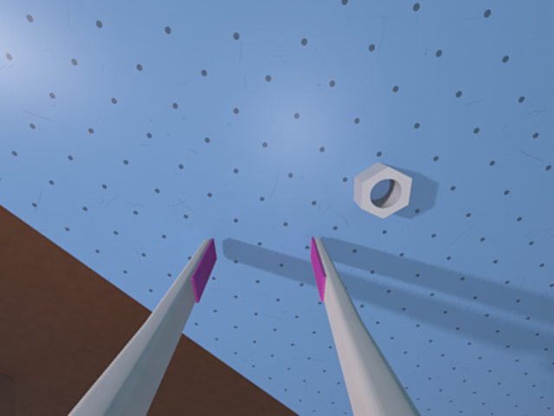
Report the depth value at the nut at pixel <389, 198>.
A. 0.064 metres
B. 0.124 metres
B

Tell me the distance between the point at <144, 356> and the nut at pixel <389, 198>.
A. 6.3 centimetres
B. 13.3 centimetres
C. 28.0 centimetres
B

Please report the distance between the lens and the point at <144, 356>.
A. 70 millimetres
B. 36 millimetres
A

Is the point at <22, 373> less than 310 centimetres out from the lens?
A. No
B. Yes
B

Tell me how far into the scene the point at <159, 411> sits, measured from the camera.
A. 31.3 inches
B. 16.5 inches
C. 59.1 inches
C

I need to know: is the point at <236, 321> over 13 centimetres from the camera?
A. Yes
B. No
A

